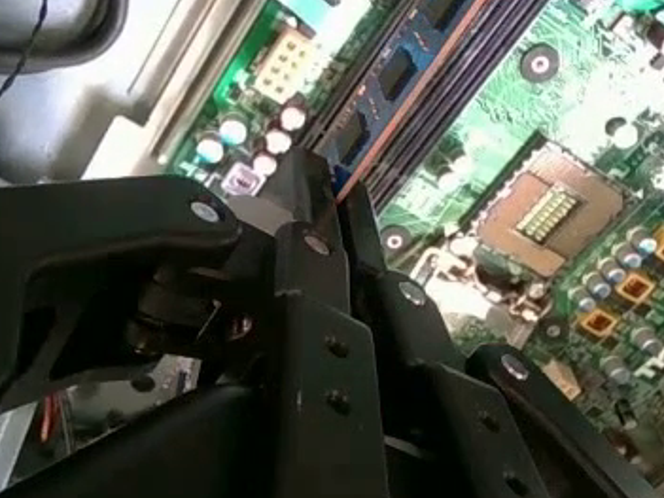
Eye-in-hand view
Question: Which of these is closer to the viewer: the spot at pixel (101, 129) or the spot at pixel (16, 277)?
Answer: spot at pixel (16, 277)

Question: Which one is less deep in the scene, the spot at pixel (284, 78) or the spot at pixel (269, 400)?
Answer: spot at pixel (269, 400)

Question: What's the z-distance of the spot at pixel (587, 330) from the camera? [cm] Digits only.
Answer: 28.8

Question: What's the z-distance of the spot at pixel (227, 122) from the camera? [cm] Digits only.
Answer: 22.5

